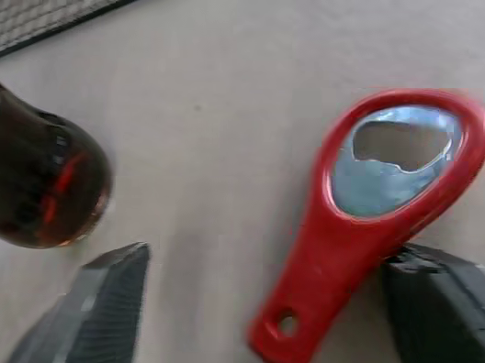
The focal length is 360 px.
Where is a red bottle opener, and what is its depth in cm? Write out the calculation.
Location: (368, 205)
Edges: (255, 319), (455, 94)
Span in pixels = sqrt((455 - 255)^2 + (319 - 94)^2) = 301 px
Real span ≈ 7.9 cm
Depth = focal length * real span / span in pixels = 360 * 7.9 / 301 = 9.4 cm
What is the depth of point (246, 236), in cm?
11.5
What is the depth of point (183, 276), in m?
0.120
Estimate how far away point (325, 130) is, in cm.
11.4
